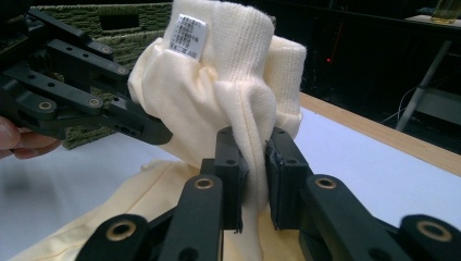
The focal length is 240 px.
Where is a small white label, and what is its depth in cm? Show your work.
Pixel: (187, 33)
Edges: (183, 54), (196, 18)
Span in pixels = sqrt((196 - 183)^2 + (54 - 18)^2) = 38 px
Actual span: about 1.5 cm
Depth = focal length * actual span / span in pixels = 240 * 1.5 / 38 = 9.5 cm
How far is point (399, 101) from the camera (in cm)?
147.1
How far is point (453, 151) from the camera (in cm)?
145.9
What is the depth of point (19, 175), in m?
0.241
